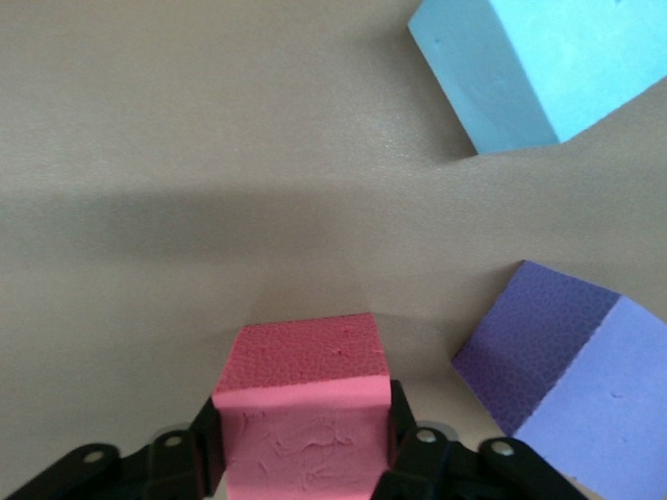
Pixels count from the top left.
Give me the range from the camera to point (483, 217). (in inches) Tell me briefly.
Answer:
The camera is separated from point (483, 217) by 6.9 inches.
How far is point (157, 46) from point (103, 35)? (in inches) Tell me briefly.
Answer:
The 3D distance between point (157, 46) and point (103, 35) comes to 0.8 inches.
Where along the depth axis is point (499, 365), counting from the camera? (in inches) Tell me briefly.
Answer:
Looking through the camera, point (499, 365) is about 6.1 inches away.
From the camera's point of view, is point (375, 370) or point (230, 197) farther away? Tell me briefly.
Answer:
Comparing how far point (230, 197) and point (375, 370) are from the camera, the farther is point (230, 197).
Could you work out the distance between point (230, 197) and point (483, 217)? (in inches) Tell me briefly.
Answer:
Going straight from point (230, 197) to point (483, 217) covers 4.3 inches.
